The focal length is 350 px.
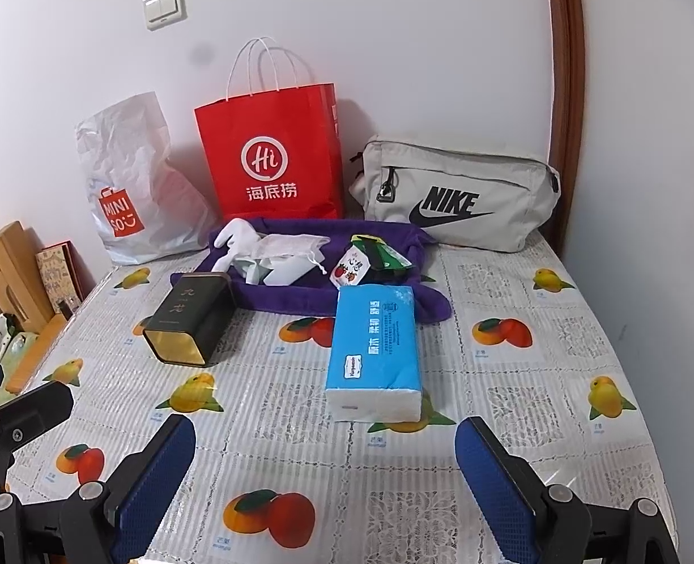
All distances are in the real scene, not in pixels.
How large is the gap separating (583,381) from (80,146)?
2.761ft

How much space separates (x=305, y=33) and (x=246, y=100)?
0.660ft

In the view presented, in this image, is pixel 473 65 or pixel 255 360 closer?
pixel 255 360

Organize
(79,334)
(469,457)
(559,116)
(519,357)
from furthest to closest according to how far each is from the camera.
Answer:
(559,116)
(79,334)
(519,357)
(469,457)

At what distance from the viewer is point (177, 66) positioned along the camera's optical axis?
565 millimetres

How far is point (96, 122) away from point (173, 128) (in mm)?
228

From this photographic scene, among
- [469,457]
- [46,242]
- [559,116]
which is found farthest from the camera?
[46,242]

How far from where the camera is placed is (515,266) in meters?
0.537

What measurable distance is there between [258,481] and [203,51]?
29.33 inches

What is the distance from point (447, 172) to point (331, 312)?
0.311m

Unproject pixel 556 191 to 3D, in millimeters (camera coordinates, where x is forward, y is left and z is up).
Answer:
(599, -421, 193)

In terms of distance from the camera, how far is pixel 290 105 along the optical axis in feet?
1.698

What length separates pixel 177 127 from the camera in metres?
0.640

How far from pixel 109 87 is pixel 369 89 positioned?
57.8 centimetres

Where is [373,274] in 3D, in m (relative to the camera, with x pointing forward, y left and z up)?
(0.470, -0.035, 0.010)

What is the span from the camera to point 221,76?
1.928 ft

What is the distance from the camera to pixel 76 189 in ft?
2.278

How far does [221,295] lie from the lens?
438 millimetres

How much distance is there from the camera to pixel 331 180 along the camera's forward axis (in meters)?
0.590

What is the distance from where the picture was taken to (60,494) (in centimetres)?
23.6

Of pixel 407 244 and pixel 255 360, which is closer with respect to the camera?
pixel 255 360

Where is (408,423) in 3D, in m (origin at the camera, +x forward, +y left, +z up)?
(0.322, -0.062, -0.138)

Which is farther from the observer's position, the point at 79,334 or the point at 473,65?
the point at 473,65
